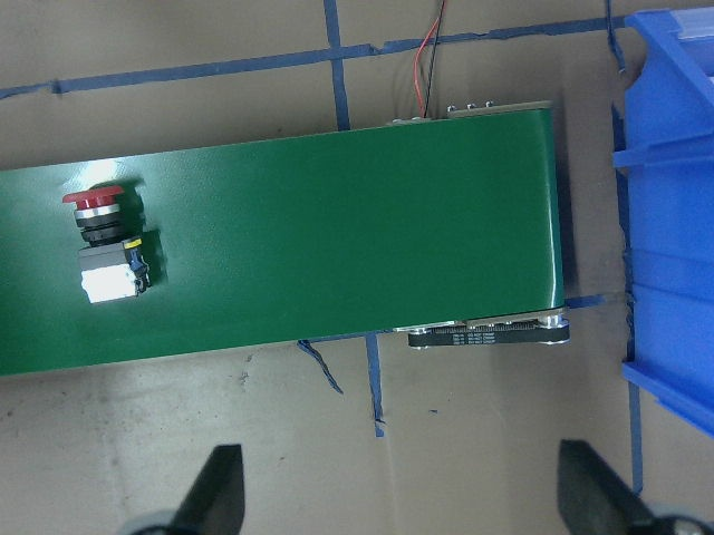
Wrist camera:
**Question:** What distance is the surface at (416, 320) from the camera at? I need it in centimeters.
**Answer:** 39.1 cm

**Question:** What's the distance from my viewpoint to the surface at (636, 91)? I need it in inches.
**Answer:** 16.7 in

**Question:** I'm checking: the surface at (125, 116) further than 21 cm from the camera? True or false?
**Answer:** true

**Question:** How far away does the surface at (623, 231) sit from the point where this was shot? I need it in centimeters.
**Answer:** 46.2 cm

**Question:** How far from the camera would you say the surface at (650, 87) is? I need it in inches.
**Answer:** 15.8 in

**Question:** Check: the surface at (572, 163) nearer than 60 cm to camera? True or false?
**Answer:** true

